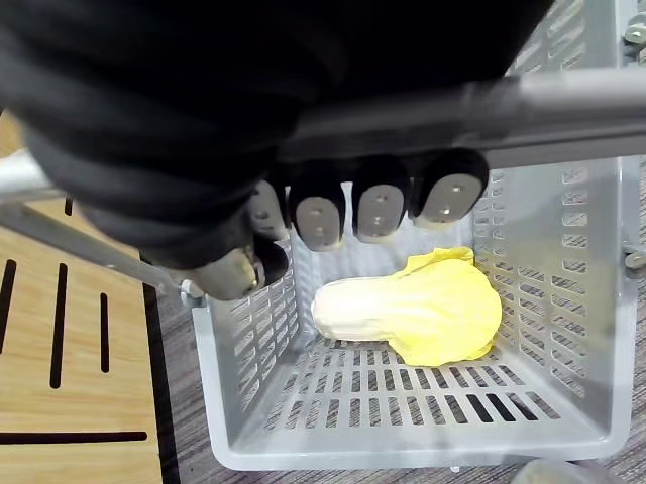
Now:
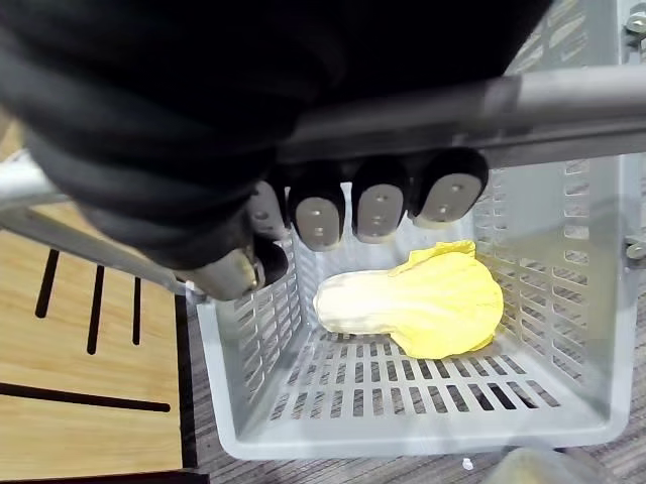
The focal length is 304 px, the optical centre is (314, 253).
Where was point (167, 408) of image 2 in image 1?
[143, 436]
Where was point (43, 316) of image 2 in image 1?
[1, 352]
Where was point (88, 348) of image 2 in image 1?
[51, 382]
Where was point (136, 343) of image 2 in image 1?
[105, 370]
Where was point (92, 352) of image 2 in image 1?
[56, 386]
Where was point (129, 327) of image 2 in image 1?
[97, 353]
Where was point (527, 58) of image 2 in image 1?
hidden
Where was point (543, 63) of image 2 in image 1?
hidden
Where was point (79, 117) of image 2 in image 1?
on the gripper
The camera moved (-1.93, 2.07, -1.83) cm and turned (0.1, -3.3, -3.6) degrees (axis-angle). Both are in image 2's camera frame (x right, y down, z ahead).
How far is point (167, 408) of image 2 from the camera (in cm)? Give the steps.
In image 1: (143, 436)
Lens distortion: small
With the camera's turn undone = (143, 436) rotated by (-0.1, 3.3, 3.6) degrees = (155, 421)
Parallax in y = 421 - 408 = 13 px
Pixels from centre = 421 - 253 = 168 px
Depth = (focal length * move down - pixels from centre * move ahead) / parallax = (304 * 2.07 - 168 * (-1.83)) / 13 = (629.28 - (-307.44)) / 13 = 936.72 / 13 = 72.1 cm
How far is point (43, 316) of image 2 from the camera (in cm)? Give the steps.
In image 1: (1, 352)
Lens distortion: too large to triangulate
Estimated depth ≈ 55.0 cm
